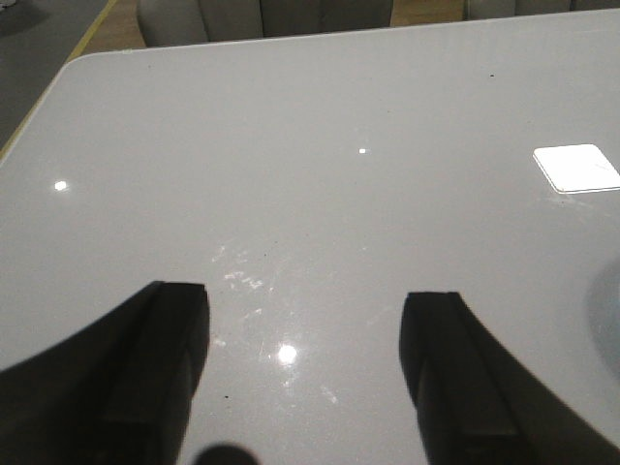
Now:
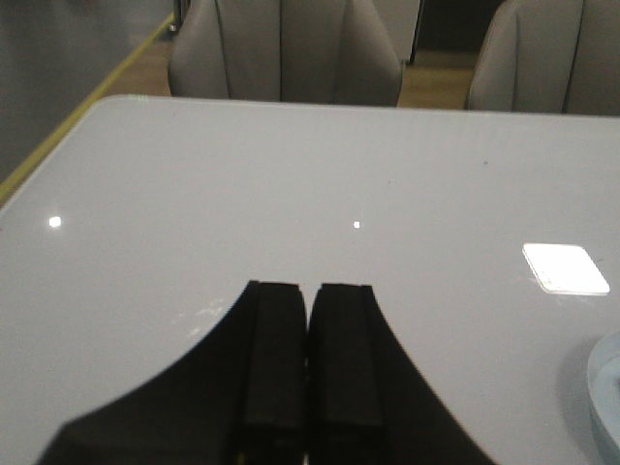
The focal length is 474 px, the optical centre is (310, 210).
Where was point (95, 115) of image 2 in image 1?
[70, 77]
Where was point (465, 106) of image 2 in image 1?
[464, 15]
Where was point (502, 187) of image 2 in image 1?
[510, 98]
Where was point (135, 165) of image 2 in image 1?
[118, 125]
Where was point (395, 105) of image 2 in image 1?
[388, 23]
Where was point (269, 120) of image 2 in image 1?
[254, 58]
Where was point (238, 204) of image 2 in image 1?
[231, 154]
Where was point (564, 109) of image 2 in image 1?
[571, 7]
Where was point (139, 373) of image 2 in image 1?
hidden
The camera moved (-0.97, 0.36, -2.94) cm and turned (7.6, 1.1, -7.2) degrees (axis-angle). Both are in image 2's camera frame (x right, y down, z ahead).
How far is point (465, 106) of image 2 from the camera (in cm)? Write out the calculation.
Same point in image 1: (464, 15)
Lens distortion: small
With the camera's turn undone = (464, 15) rotated by (-7.6, -1.1, 7.2) degrees = (466, 105)
Parallax in x = 466 − 465 = 1 px, too small to triangulate
Estimated depth ≈ 94.8 cm
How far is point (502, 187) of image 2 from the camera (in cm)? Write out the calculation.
Same point in image 1: (510, 98)
Lens distortion: small
With the camera's turn undone = (510, 98) rotated by (-7.6, -1.1, 7.2) degrees = (504, 188)
Parallax in x = 504 − 502 = 2 px, too small to triangulate
Estimated depth ≈ 66.0 cm
